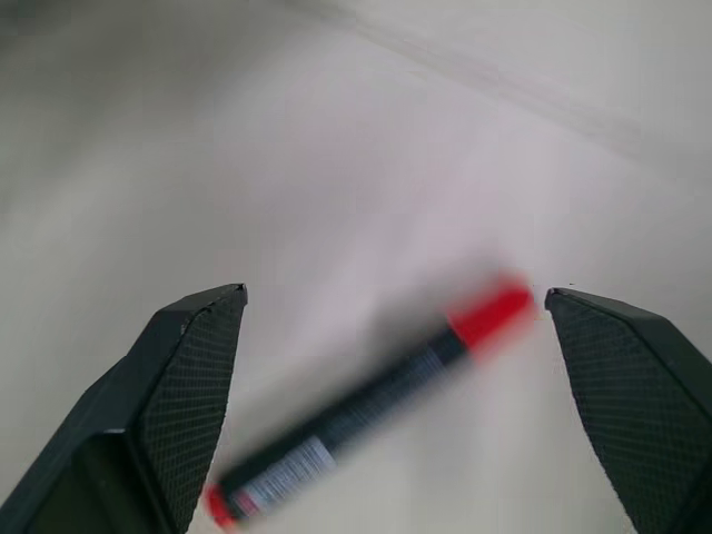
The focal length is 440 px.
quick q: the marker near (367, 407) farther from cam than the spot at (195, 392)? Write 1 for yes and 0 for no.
1

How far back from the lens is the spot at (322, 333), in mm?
About 156 millimetres from the camera.

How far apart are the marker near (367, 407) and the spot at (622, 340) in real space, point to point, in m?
They're about 0.090 metres apart.

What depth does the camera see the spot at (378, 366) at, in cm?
It's 15.3 centimetres away.

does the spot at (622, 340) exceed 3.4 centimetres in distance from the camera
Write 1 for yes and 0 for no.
1

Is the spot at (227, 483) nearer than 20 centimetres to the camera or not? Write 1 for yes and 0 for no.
1

